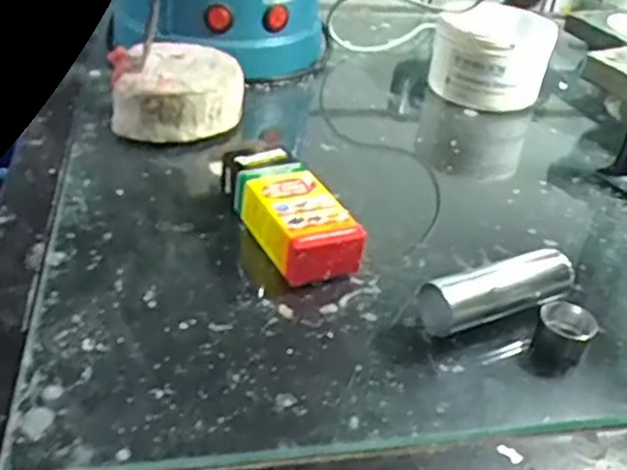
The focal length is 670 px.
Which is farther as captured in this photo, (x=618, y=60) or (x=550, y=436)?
(x=618, y=60)

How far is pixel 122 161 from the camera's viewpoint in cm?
41.7

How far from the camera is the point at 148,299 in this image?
31.3 cm

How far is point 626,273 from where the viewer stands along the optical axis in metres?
0.358

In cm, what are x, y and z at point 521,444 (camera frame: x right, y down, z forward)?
(8.1, 8.2, 26.1)

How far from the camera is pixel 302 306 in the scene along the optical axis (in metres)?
0.317

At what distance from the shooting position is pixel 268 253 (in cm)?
34.5

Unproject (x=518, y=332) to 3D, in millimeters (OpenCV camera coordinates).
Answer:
(95, 45, 311)

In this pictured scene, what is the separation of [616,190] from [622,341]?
0.150 metres

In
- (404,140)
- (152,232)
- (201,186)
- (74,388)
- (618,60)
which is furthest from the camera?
(404,140)

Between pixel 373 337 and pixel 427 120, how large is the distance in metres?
0.280

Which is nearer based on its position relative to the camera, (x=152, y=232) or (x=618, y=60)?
(x=152, y=232)

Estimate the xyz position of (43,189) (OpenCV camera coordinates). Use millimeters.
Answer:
(-156, -27, 386)

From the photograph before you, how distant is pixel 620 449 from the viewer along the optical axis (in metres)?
0.264

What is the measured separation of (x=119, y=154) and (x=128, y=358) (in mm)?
182

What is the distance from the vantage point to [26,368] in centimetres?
27.0

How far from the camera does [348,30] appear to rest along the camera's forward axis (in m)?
0.723

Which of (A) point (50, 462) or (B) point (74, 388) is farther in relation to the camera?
(B) point (74, 388)

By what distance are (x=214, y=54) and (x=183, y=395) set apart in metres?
0.276

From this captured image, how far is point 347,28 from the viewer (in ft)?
2.373

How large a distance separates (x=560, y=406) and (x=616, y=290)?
95 millimetres

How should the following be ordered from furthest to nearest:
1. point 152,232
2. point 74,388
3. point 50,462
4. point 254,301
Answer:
point 152,232, point 254,301, point 74,388, point 50,462

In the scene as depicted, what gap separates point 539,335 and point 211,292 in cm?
15.3
